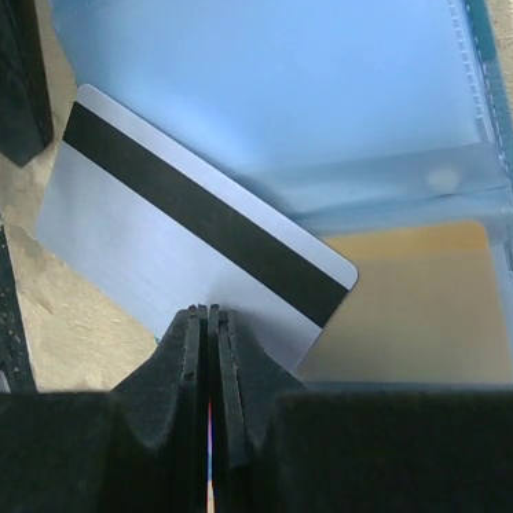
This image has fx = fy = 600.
Operator: From which side should air be blown at the greyish credit card seen at <154, 224> to move it away from the photo's middle, right or left? Answer in JSON.
Robot: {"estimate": "right"}
Operator: Facing the lens head-on, would the tan card seen at <413, 333> be off to your left or right? Answer in JSON.
Robot: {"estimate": "left"}
Operator: If the arm adds an item to the right end of the row formed by the greyish credit card seen at <154, 224> and the tan card seen at <413, 333>, which one does it go next to, the tan card seen at <413, 333> or the greyish credit card seen at <154, 224>? Answer in JSON.
Robot: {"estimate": "the tan card"}
